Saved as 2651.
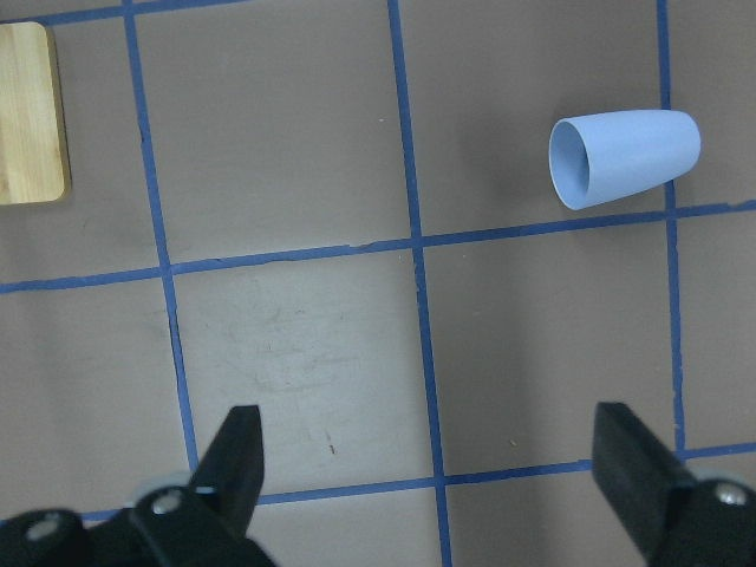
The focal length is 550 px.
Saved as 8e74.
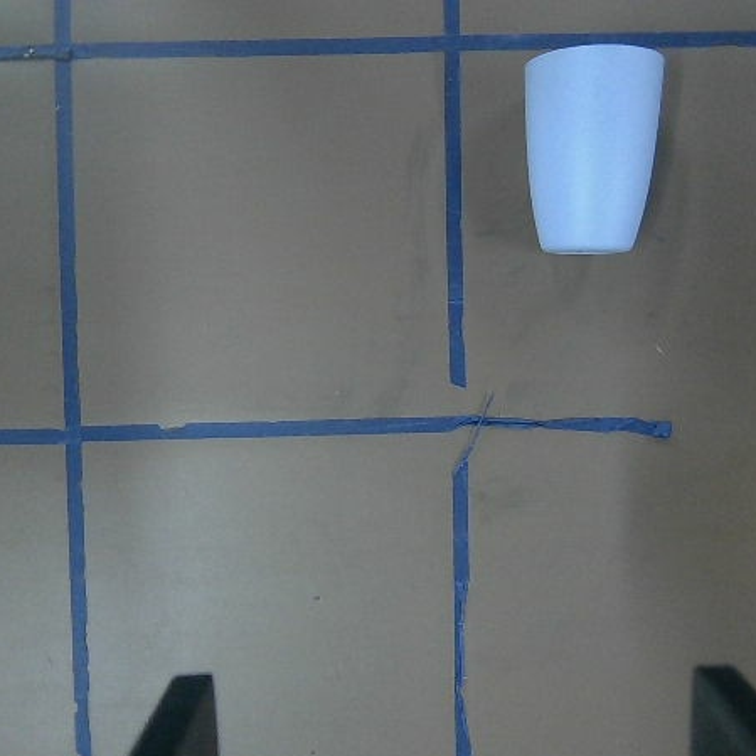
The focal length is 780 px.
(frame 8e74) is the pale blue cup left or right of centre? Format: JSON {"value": "right"}
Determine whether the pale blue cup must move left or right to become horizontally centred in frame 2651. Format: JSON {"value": "left"}
